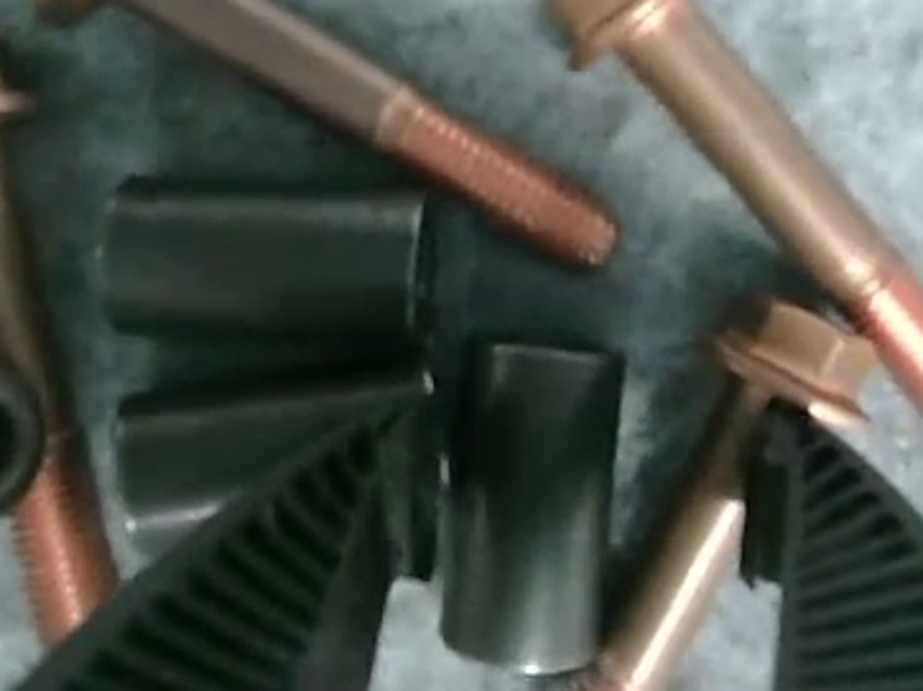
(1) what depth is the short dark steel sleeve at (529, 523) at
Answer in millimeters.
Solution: 121 millimeters.
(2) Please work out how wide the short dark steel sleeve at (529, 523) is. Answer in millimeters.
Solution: 19 millimeters.
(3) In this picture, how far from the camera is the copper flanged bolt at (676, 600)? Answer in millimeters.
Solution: 127 millimeters.
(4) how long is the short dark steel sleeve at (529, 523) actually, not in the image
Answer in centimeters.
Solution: 3.4 centimeters.
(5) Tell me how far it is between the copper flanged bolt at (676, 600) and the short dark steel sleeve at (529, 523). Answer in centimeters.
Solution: 2.0 centimeters.
